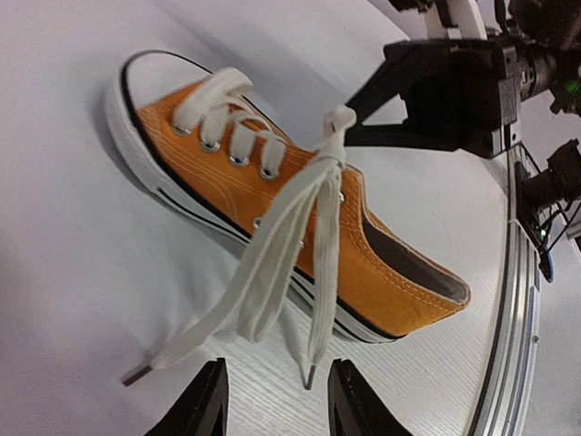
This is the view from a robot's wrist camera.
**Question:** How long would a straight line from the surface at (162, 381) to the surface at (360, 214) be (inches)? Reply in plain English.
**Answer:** The surface at (360, 214) lies at a distance from the surface at (162, 381) of about 5.2 in.

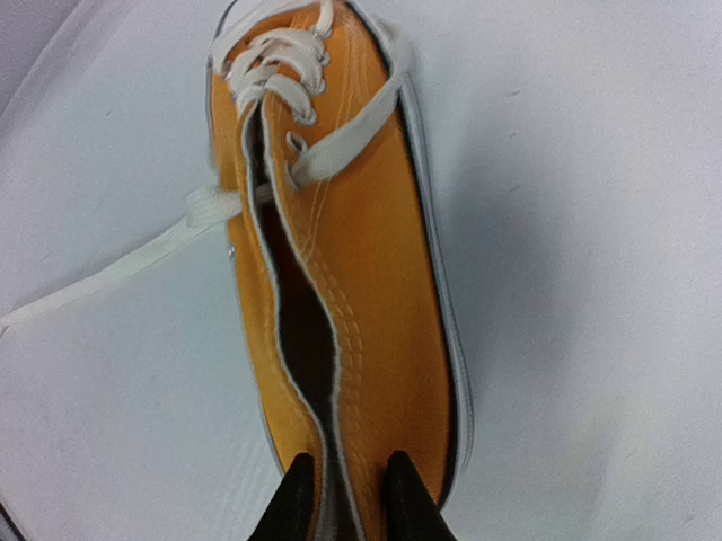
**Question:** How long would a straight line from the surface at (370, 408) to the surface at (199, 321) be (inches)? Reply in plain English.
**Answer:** The surface at (199, 321) lies at a distance from the surface at (370, 408) of about 4.5 in.

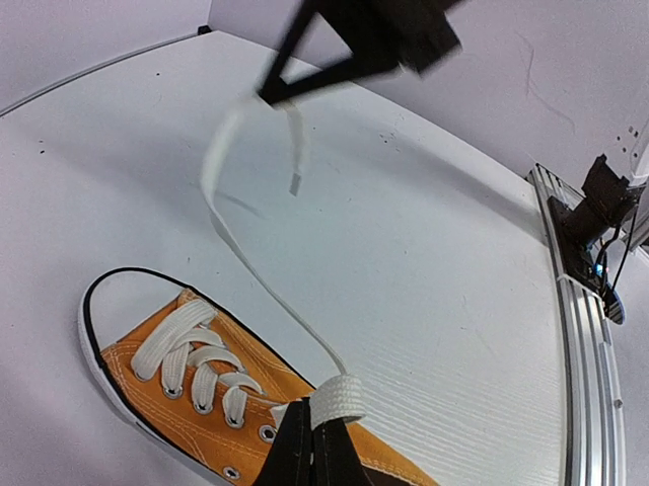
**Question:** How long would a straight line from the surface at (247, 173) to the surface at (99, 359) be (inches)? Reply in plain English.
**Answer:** The surface at (99, 359) lies at a distance from the surface at (247, 173) of about 9.0 in.

